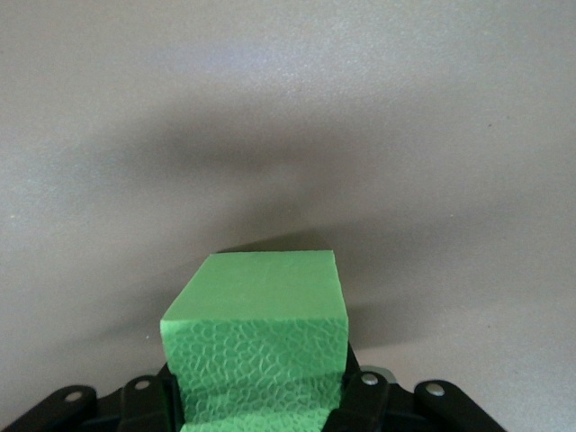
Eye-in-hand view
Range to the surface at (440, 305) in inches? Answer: about 6.8in
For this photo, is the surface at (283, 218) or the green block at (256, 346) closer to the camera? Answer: the green block at (256, 346)
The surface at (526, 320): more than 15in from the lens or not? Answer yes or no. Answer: no
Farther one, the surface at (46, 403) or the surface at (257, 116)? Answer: the surface at (257, 116)
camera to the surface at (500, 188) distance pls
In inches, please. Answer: about 6.1in
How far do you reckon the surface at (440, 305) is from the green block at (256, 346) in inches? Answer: about 4.1in
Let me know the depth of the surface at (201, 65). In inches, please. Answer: about 5.7in
